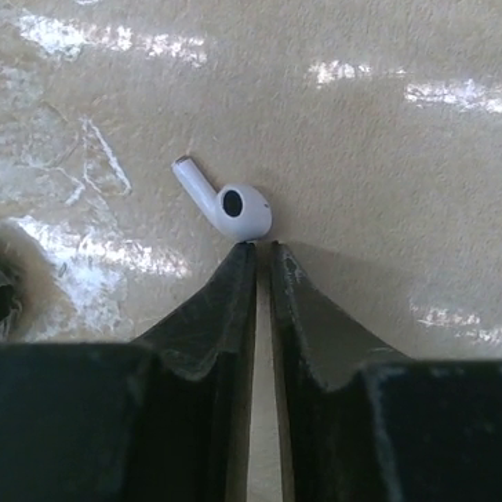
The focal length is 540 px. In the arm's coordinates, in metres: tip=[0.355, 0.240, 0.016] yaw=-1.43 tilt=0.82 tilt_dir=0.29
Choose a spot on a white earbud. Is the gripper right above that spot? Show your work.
White earbud: at (239, 213)
Spot straight below the gripper: (264, 253)
Error right in the image: about -0.005 m
Error up in the image: about 0.012 m
Image right, in the arm's axes = (cos(yaw), sin(yaw)) = (cos(-1.43), sin(-1.43)) = (0.140, -0.990)
Image up, in the arm's axes = (-sin(yaw), cos(yaw)) = (0.990, 0.140)
Move = error right * image right + error up * image up = -0.005 * (0.140, -0.990) + 0.012 * (0.990, 0.140) = (0.011, 0.007) m
New position = tip + move = (0.355, 0.240) + (0.011, 0.007) = (0.366, 0.247) m
Length of the move = sqrt(0.011^2 + 0.007^2) = 0.013 m
Lined up (within 0.02 m)? 0.013 < 0.02, so yes
